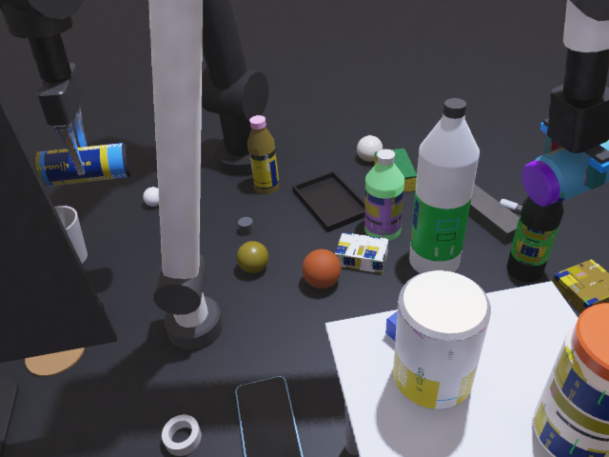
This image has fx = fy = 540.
So is the box @ 362,252 further from the camera than 200 cm, would you say? Return a boolean.

False

distance the tray @ 330,201 and the ball @ 252,257
Answer in a sentence.

The estimated distance from the ball @ 252,257 to the tray @ 330,201 is 24.7 cm.

Does the tray @ 330,201 lie beyond 300 cm of the camera? Return a boolean.

False

How much farther than the ball @ 252,257 is point 331,20 from the camera? Answer in a sentence.

The front-to-back separation from the ball @ 252,257 back to point 331,20 is 90.3 cm.

For the bottle @ 443,191 and point 92,103, whose distance to the camera is larger? Answer in a sentence.

Of the bottle @ 443,191 and point 92,103, the more remote from the camera is point 92,103.

Range to point 389,324? Answer in a sentence.

The distance between the lens and point 389,324 is 53.6 cm.

